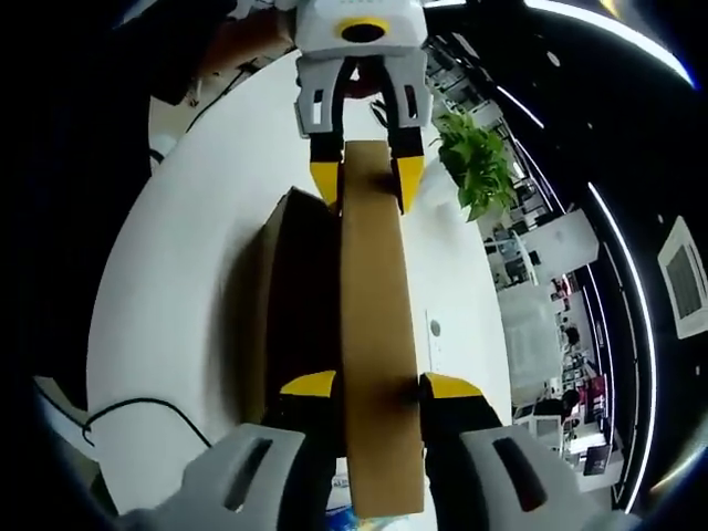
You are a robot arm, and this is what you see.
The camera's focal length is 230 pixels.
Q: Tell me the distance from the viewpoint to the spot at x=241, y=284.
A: 0.261m, roughly.
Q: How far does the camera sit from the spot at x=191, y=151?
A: I'd say 0.250m.
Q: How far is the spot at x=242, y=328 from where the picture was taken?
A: Approximately 0.243m.
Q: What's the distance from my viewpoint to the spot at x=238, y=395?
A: 0.206m.
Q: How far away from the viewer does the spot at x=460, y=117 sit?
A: Close to 0.566m.
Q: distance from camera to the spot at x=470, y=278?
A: Roughly 0.780m from the viewpoint.
